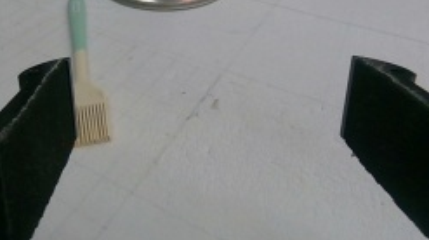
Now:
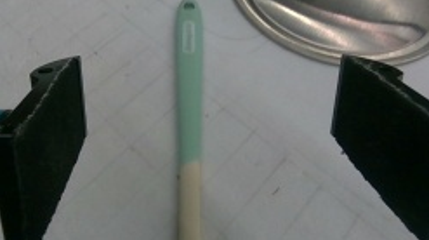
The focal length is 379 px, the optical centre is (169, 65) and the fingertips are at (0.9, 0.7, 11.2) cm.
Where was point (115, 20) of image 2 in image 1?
[29, 9]
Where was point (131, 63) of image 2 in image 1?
[41, 24]
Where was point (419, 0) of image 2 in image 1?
out of view
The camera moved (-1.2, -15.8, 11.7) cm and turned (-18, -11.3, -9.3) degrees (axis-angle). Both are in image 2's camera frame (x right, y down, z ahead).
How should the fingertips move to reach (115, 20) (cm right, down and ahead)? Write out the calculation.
In image 1: (29, 9)
Lens distortion: small
With the camera's turn undone = (29, 9) rotated by (18, 11.3, 9.3) degrees = (120, -135)
Parallax in y = -135 − 20 = -155 px
Pixels from centre = -135 − 65 = -200 px
Depth = (focal length × move down − pixels from centre × move ahead) ÷ parallax = (379 × (-15.8) − (-200) × 11.7) ÷ (-155) = (-5988.2 − (-2340)) ÷ (-155) = -3648.2 ÷ (-155) = 23.5 cm
Right of the camera = (x − centre x) × depth ÷ focal length = (115 − 169) × 23.5 ÷ 379 = -3.3 cm
Down from the camera = (y − centre y) × depth ÷ focal length = (20 − 65) × 23.5 ÷ 379 = -2.8 cm
From the fingertips = (right, down, depth) − fingertips = (-3.3, -2.8, 23.5) − (0.9, 0.7, 11.2) = (-4.2, -3.5, 12.3) cm
Between the fingers? no
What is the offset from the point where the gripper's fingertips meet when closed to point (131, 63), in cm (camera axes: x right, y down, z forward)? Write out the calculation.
In image 1: (41, 24)
Lens distortion: small
With the camera's turn undone = (41, 24) rotated by (18, 11.3, 9.3) degrees = (131, -116)
Parallax in y = -116 − 63 = -179 px
Pixels from centre = -116 − 65 = -181 px
Depth = (focal length × move down − pixels from centre × move ahead) ÷ parallax = (379 × (-15.8) − (-181) × 11.7) ÷ (-179) = (-5988.2 − (-2117.7)) ÷ (-179) = -3870.5 ÷ (-179) = 21.6 cm
Right of the camera = (x − centre x) × depth ÷ focal length = (131 − 169) × 21.6 ÷ 379 = -2.2 cm
Down from the camera = (y − centre y) × depth ÷ focal length = (63 − 65) × 21.6 ÷ 379 = -0.1 cm
From the fingertips = (right, down, depth) − fingertips = (-2.2, -0.1, 21.6) − (0.9, 0.7, 11.2) = (-3.1, -0.8, 10.4) cm
Between the fingers? no
